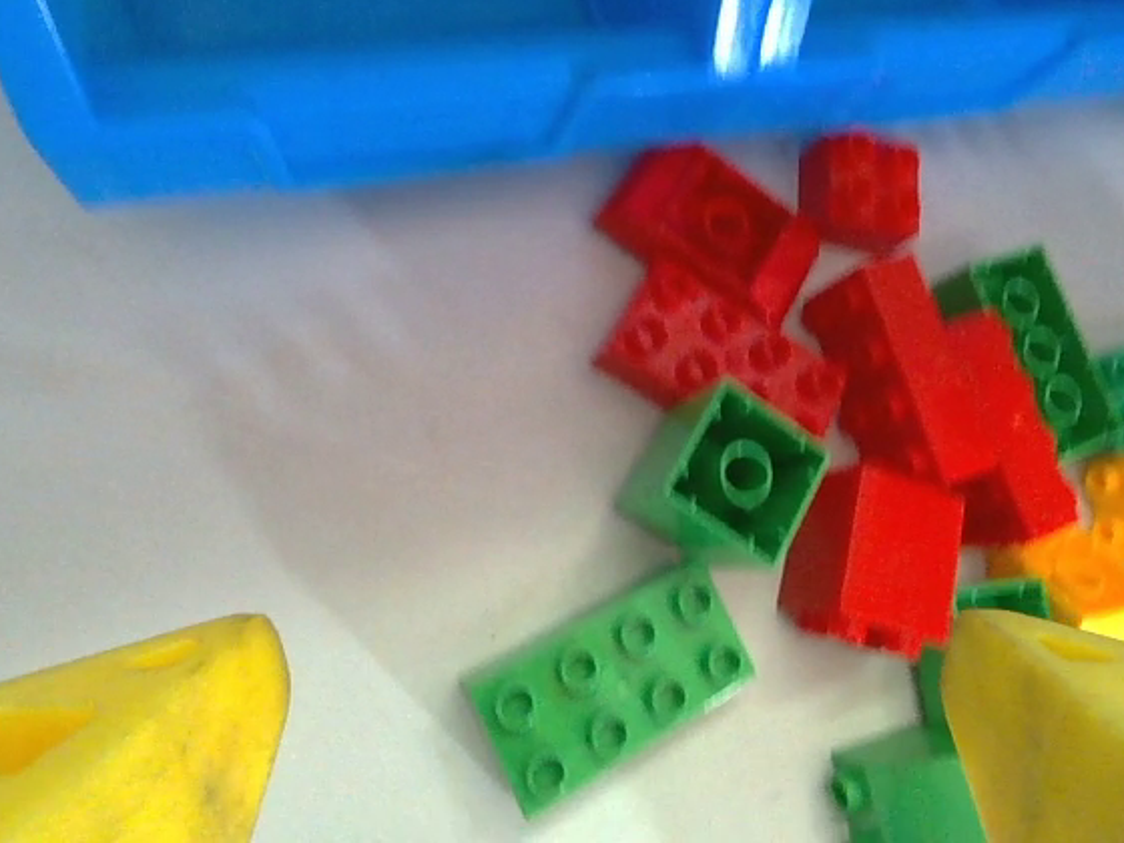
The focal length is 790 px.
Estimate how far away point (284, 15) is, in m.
0.22
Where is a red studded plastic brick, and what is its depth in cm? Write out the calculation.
Pixel: (683, 205)
Endpoints: (627, 179), (805, 272)
Size in the image = sqrt((805 - 627)^2 + (272 - 179)^2) = 201 px
Physical size: about 5.7 cm
Depth = focal length * physical size / size in the image = 790 * 5.7 / 201 = 22.4 cm
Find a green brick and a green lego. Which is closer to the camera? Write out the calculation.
Green brick: pixel (1016, 286), depth: about 24.3 cm
Green lego: pixel (625, 673), depth: about 18.3 cm
Depths: 18.3 < 24.3
Closer: green lego
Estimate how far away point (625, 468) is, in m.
0.22
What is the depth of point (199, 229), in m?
0.20
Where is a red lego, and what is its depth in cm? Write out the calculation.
Pixel: (870, 571)
Endpoints: (855, 642), (900, 473)
Size in the image = sqrt((900 - 855)^2 + (642 - 473)^2) = 175 px
Physical size: about 4.4 cm
Depth = focal length * physical size / size in the image = 790 * 4.4 / 175 = 19.9 cm
